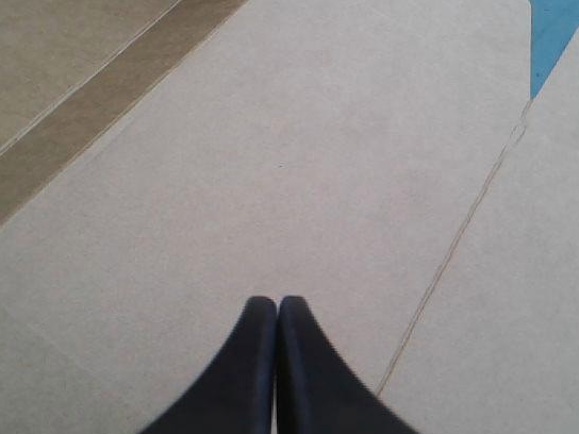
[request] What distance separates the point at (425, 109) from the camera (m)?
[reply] 0.330 meters
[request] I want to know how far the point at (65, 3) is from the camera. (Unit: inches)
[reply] 15.6 inches
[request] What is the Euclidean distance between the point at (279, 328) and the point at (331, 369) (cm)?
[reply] 1.7 centimeters
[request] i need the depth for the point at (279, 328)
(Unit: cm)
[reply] 10.3 centimeters
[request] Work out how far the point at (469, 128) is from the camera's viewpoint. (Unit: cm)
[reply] 32.1 centimeters
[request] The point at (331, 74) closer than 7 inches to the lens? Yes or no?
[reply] no
